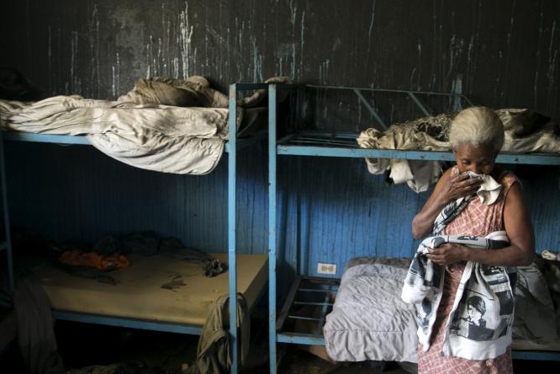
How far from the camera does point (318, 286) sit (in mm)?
4322

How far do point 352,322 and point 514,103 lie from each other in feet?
6.87

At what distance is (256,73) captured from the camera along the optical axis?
13.9 ft

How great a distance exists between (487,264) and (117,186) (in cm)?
326

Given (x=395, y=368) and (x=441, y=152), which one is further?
(x=395, y=368)

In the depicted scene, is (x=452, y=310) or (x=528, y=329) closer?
(x=452, y=310)

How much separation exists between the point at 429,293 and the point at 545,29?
249 cm

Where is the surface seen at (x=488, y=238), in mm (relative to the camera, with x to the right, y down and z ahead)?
(895, 221, 2221)

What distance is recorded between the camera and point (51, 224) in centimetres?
478

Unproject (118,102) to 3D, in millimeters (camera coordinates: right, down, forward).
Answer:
(-1030, -541, 3568)

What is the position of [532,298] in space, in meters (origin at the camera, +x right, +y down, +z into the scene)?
(1.50, 0.66, 3.04)

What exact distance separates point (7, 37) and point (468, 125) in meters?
3.96

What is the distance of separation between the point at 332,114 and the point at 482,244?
2175 mm

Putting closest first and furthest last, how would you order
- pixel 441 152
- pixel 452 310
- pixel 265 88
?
pixel 452 310
pixel 441 152
pixel 265 88

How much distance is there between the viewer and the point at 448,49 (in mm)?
3952

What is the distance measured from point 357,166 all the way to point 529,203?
1340mm

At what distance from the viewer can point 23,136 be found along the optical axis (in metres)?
3.50

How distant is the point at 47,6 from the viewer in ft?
14.8

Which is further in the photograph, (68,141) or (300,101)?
(300,101)

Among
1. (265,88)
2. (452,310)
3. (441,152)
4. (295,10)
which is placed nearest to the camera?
(452,310)

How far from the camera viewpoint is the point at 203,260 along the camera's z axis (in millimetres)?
4257

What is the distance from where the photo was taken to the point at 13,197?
189 inches

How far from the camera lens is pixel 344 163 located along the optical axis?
4.19 meters
